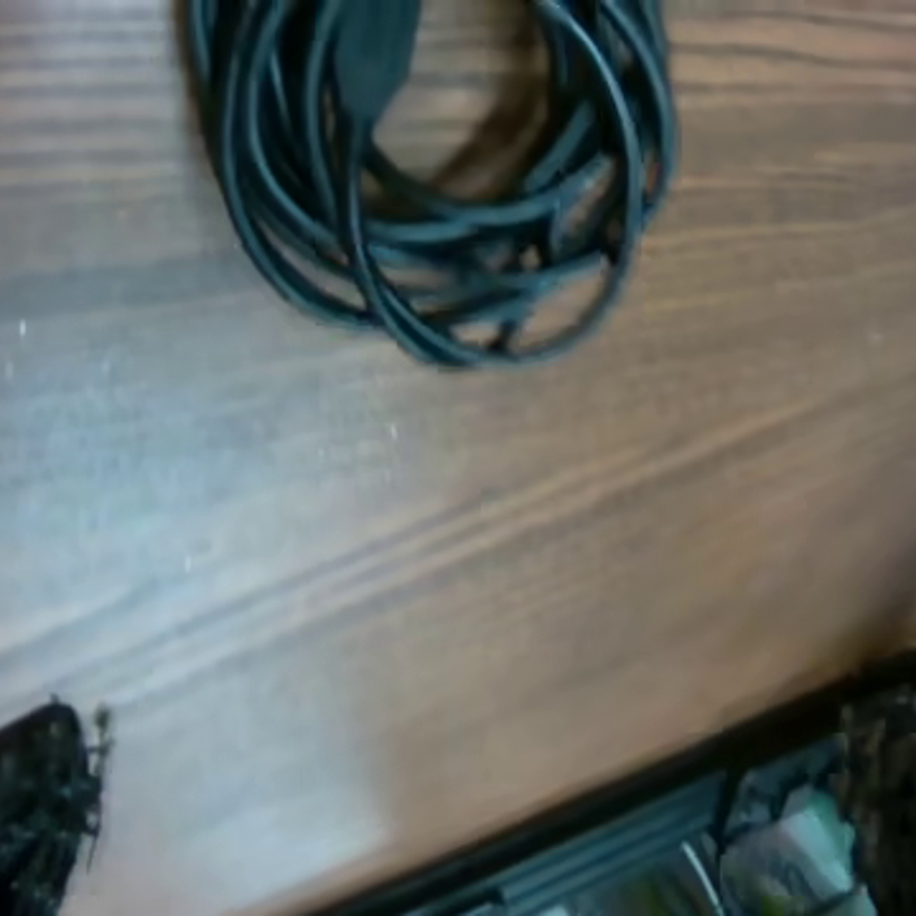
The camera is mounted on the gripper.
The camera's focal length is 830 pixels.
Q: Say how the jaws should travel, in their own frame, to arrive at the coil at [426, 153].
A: 1.3 cm to the left; 5.1 cm up; 13.9 cm forward
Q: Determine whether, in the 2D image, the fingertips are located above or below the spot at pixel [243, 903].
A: above
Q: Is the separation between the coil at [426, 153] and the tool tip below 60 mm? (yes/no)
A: no
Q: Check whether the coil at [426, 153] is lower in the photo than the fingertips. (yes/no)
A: no
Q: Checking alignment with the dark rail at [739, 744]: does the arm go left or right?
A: right
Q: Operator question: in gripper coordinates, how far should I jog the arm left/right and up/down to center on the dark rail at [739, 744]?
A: 13.5 cm to the right; 25.2 cm down
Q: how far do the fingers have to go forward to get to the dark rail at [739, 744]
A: 25.1 cm
